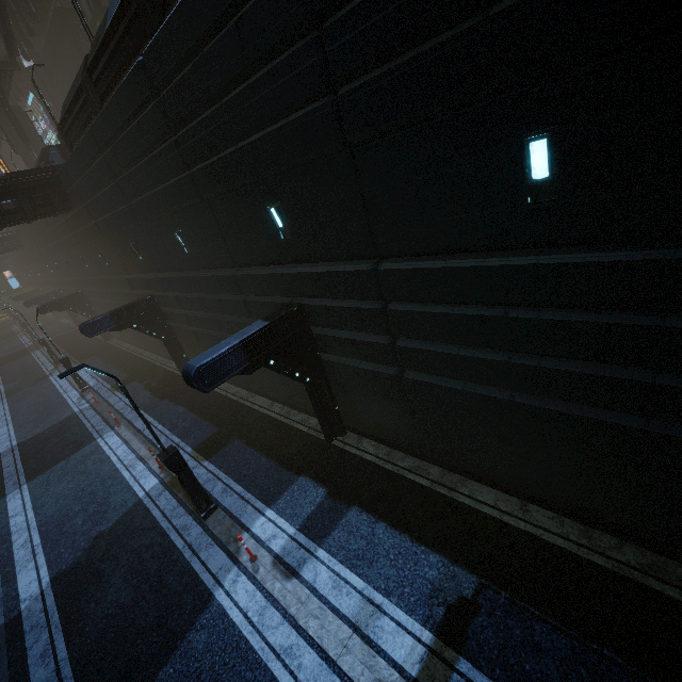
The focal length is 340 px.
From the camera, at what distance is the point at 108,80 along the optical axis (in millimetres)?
11297

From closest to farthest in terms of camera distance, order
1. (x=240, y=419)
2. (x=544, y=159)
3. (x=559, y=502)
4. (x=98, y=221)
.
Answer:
(x=544, y=159), (x=559, y=502), (x=240, y=419), (x=98, y=221)

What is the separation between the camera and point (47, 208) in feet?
60.4

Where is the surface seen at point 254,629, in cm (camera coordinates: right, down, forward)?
(-184, 611, 723)

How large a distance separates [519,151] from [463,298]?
245 cm

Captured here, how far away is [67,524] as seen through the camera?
1160 cm

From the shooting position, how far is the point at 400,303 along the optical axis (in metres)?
7.59

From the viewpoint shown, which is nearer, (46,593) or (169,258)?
(46,593)

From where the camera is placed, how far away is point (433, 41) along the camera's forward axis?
4.73m

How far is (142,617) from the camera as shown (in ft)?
26.6

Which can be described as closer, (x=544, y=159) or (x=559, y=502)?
(x=544, y=159)

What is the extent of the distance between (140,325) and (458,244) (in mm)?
17220

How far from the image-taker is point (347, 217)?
743cm

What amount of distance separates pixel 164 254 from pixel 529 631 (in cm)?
1675

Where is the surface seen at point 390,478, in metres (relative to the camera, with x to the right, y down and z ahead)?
(1.40, 3.90, 9.64)

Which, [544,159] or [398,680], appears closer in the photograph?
[544,159]

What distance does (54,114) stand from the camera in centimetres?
4331

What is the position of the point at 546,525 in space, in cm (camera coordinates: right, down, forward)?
(448, 404, 745)

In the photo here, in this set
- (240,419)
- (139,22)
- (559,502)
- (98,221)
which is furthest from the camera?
(98,221)

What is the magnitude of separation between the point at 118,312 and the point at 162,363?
657 cm

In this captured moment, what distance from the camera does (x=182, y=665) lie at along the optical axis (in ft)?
23.0

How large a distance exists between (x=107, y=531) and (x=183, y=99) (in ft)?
42.1

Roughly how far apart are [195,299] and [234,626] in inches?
453
